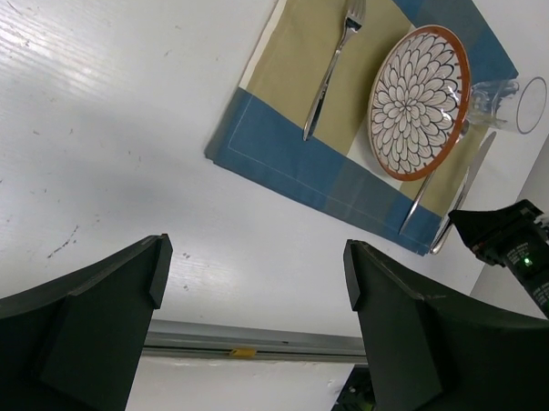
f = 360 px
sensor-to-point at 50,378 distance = 0.075 m
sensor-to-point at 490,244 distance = 0.493 m
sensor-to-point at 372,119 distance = 0.478 m
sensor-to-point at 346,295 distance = 0.581 m
